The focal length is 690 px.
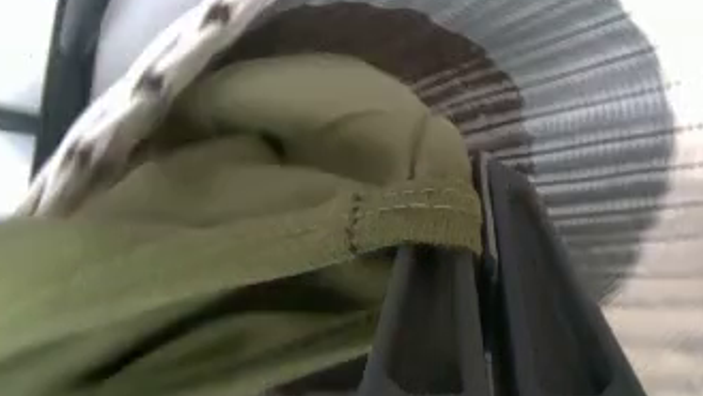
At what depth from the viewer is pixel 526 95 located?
2.255 ft

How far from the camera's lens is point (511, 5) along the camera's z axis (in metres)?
0.616

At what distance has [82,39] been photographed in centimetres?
63.4

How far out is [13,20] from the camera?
2.143ft

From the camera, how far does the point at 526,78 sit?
2.227 feet

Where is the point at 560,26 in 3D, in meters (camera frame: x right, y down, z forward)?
(0.193, -0.156, 0.613)

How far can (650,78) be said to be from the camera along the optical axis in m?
0.571

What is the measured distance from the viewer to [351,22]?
0.636 m

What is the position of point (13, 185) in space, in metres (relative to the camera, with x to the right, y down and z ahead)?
(-0.298, -0.012, 0.642)

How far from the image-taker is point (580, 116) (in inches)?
25.15

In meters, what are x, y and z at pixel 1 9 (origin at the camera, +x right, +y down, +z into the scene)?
(-0.314, -0.170, 0.648)

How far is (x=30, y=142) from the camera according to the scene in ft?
2.125
